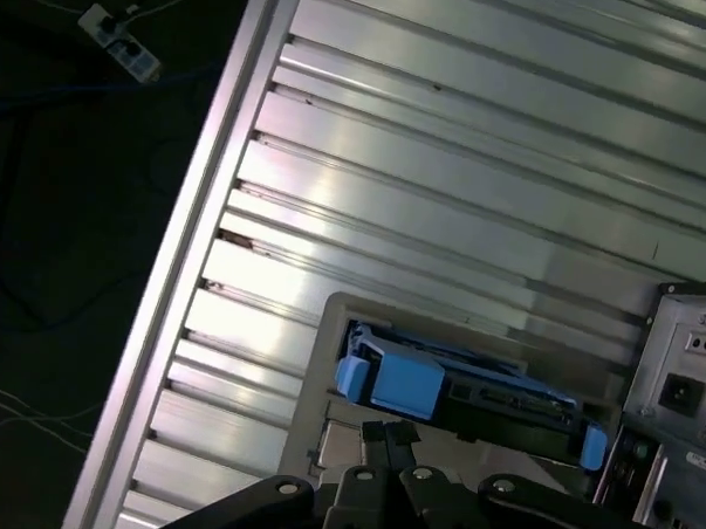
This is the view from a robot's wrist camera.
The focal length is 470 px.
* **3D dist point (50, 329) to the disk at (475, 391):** 126.8 cm.
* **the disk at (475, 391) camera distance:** 19.6 cm.
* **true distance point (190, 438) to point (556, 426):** 26.7 cm.
